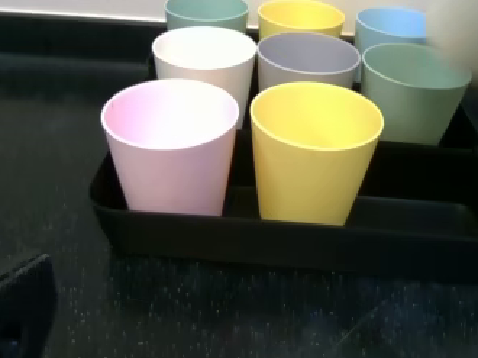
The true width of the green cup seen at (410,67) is 70 millimeters.
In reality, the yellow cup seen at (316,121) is 64 millimeters wide.
